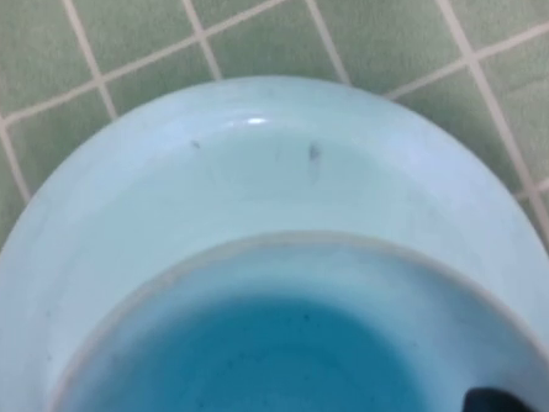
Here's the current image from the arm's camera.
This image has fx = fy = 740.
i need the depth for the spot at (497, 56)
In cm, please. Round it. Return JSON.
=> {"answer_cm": 29}
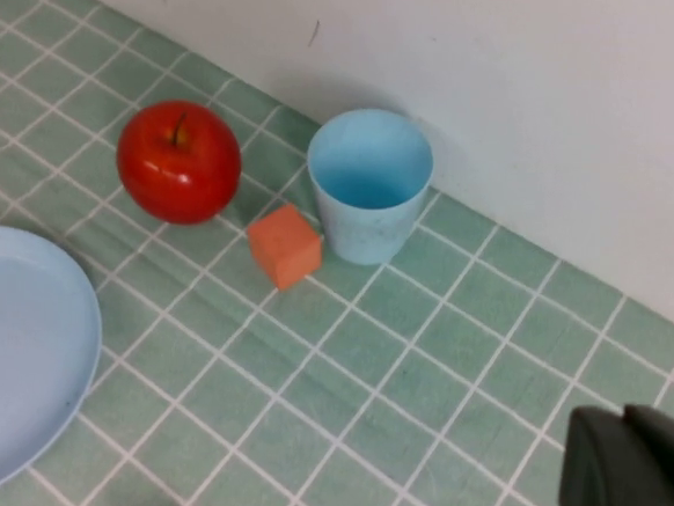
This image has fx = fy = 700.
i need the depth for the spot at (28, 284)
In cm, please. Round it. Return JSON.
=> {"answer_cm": 49}
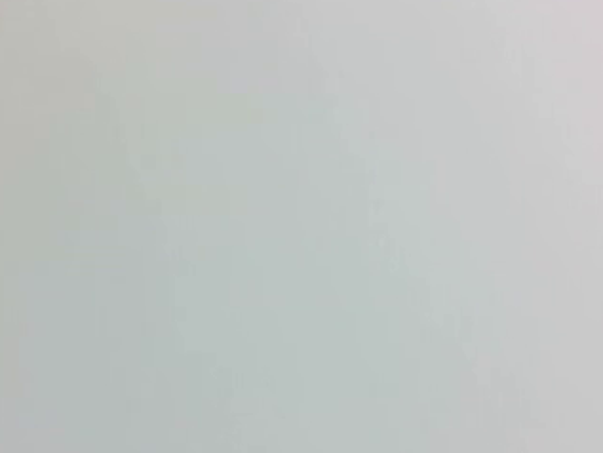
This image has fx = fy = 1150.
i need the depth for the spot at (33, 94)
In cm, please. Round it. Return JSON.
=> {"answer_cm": 57}
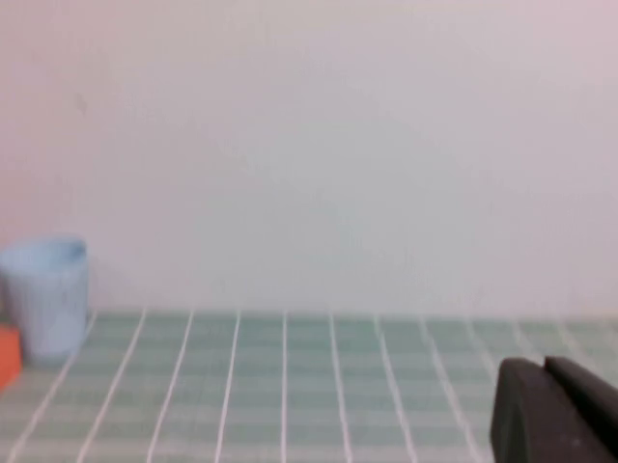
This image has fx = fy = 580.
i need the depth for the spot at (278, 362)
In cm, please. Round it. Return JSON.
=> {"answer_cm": 51}
